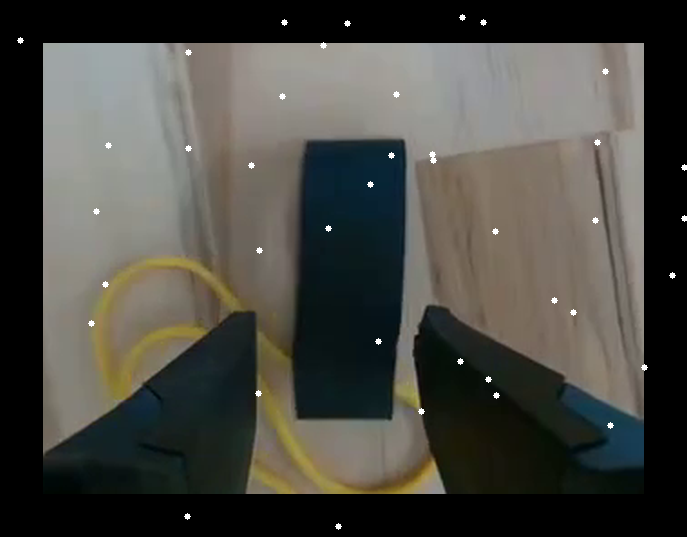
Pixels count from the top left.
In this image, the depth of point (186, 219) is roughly 12.4 cm.
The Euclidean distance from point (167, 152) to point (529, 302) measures 8.3 cm.
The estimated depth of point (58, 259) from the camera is 12.6 cm.
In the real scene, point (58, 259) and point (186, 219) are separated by 3.1 cm, point to point.
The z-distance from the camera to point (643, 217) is 12.4 cm.
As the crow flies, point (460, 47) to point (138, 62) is 6.6 cm.
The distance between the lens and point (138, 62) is 11.8 cm.
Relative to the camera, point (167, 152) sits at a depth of 12.1 cm.
